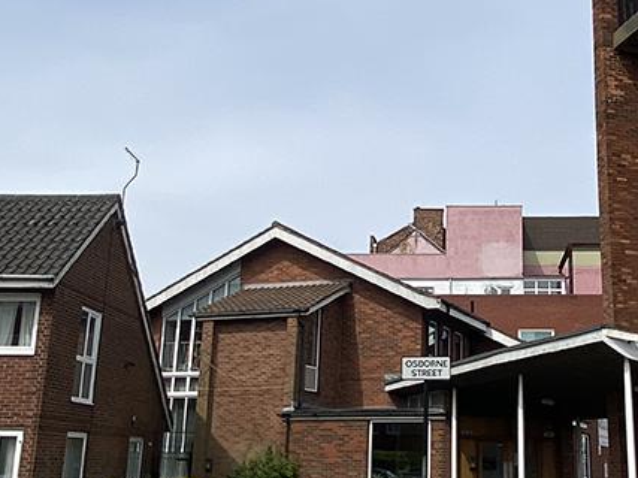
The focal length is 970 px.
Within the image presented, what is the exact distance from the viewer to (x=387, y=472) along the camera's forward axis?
2360 cm

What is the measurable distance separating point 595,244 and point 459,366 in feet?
130

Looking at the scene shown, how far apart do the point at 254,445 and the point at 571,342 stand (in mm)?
12235

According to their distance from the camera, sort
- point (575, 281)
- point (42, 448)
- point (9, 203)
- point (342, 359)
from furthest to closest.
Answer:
point (575, 281) → point (342, 359) → point (9, 203) → point (42, 448)

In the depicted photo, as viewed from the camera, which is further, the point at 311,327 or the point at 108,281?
the point at 311,327

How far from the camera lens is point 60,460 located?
19353 mm

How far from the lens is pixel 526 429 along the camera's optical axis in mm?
24730

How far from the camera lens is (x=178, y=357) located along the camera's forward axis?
30435mm

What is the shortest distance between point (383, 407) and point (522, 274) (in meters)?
30.9

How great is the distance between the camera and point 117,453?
22.5m

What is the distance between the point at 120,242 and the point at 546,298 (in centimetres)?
2690

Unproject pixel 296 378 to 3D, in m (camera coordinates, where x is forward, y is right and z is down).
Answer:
(25.09, -0.53, 3.55)

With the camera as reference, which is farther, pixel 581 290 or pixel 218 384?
pixel 581 290

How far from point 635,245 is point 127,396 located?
1208cm

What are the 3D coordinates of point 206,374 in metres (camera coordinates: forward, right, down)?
(26.67, -2.96, 3.61)

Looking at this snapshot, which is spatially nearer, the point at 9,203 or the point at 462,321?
the point at 9,203

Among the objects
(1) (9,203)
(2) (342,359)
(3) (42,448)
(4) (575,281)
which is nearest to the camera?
(3) (42,448)

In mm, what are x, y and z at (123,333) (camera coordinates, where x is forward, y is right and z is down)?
(22748, -4399, 2143)

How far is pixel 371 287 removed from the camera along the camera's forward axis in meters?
28.3

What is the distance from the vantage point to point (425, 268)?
2220 inches

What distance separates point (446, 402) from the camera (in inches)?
895

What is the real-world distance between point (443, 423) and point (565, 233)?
3939 centimetres

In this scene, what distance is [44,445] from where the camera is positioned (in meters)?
18.7
